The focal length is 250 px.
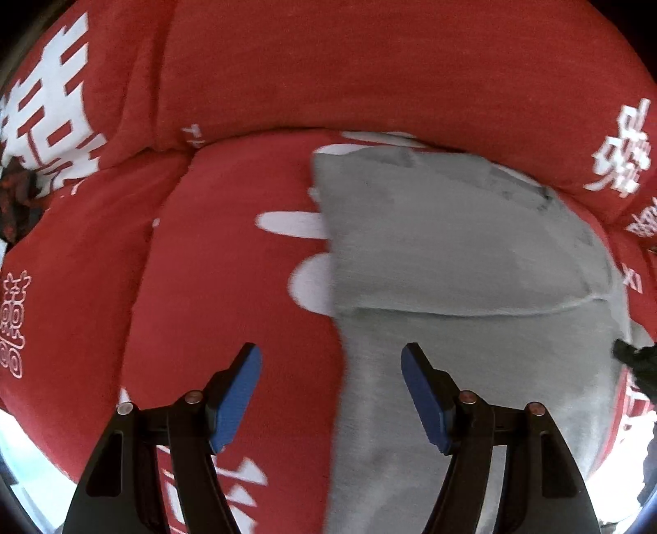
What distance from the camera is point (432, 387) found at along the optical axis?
77 mm

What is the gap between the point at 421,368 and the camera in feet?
0.292

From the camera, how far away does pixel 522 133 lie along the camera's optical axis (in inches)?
6.79

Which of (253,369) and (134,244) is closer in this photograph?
(253,369)

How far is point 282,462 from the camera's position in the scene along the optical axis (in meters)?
0.141

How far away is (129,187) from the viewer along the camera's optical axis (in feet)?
0.739

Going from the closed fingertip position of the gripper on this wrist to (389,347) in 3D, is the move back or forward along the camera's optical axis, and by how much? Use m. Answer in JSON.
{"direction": "forward", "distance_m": 0.030}

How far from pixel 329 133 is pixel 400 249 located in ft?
0.547

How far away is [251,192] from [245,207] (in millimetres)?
17

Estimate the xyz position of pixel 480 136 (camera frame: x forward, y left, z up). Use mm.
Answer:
(200, -157, 150)

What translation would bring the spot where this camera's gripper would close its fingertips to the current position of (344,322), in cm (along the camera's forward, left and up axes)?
(3.5, -1.0, 0.7)

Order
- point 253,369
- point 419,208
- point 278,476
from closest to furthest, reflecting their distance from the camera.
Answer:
point 253,369
point 278,476
point 419,208

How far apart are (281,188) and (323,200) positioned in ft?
0.167

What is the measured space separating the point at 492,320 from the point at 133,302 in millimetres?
331

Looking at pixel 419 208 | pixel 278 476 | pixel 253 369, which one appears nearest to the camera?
pixel 253 369

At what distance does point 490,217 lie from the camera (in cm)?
20.1

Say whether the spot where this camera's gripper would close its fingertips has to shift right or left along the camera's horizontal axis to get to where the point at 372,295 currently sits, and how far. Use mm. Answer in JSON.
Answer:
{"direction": "right", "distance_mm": 27}

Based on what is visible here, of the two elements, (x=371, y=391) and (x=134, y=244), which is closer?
(x=371, y=391)

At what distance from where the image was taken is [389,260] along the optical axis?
172 mm

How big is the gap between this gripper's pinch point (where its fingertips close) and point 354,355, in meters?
0.035

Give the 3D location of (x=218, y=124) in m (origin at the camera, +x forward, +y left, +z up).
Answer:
(0.223, 0.124, 0.172)

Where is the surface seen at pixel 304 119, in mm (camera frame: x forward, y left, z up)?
(224, 26, 165)

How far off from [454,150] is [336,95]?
15.4 cm

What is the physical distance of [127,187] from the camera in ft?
0.736

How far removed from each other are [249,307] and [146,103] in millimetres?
257

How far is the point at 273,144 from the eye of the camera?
0.241 meters

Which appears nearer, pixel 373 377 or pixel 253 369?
pixel 253 369
